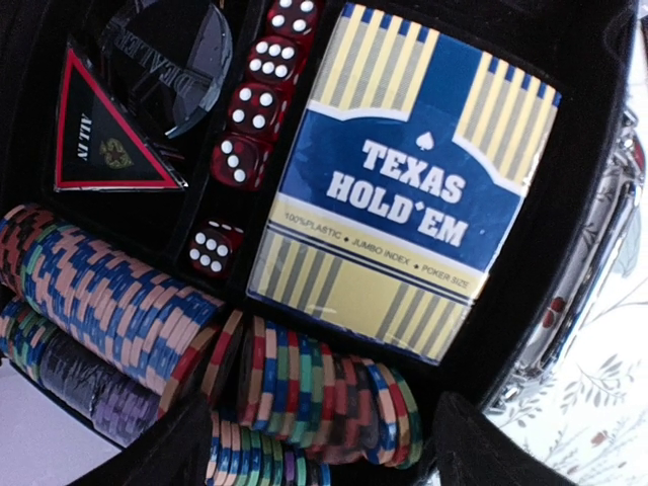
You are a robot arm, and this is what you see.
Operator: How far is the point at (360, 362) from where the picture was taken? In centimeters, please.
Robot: About 10.3 cm.
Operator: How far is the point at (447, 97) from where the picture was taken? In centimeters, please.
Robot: About 8.1 cm.
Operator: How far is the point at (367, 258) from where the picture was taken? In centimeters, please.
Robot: About 9.5 cm.
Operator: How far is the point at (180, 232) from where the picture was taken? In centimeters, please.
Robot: About 10.8 cm.
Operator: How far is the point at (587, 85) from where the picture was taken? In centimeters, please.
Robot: About 7.1 cm.
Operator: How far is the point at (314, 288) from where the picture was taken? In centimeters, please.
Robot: About 10.0 cm.
